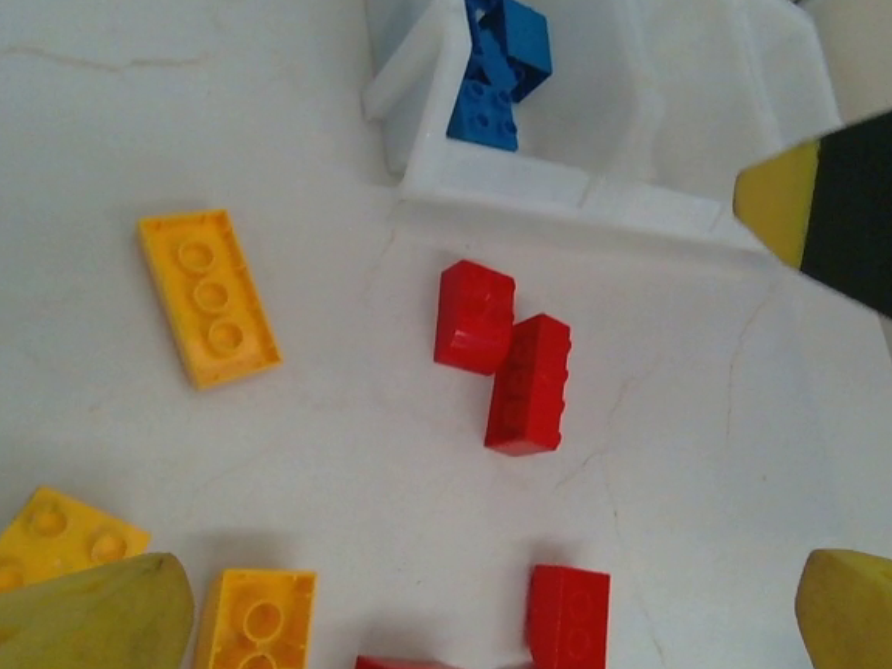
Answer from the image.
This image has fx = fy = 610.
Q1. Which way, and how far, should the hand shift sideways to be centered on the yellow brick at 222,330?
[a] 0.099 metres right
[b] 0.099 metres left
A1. [b] 0.099 metres left

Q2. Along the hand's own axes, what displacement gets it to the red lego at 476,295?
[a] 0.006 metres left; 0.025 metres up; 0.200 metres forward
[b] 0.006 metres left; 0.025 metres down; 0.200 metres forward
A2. [b] 0.006 metres left; 0.025 metres down; 0.200 metres forward

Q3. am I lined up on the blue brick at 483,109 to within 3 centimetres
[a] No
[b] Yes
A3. [a] No

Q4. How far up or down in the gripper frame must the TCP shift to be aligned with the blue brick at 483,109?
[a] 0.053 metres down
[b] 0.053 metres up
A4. [b] 0.053 metres up

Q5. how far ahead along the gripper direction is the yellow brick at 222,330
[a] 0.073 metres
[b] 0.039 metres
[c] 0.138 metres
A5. [c] 0.138 metres

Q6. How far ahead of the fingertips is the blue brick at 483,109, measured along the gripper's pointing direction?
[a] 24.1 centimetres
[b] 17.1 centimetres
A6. [a] 24.1 centimetres

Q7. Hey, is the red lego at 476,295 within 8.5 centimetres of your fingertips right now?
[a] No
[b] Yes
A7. [a] No

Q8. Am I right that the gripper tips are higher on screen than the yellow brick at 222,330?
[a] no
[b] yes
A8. [a] no

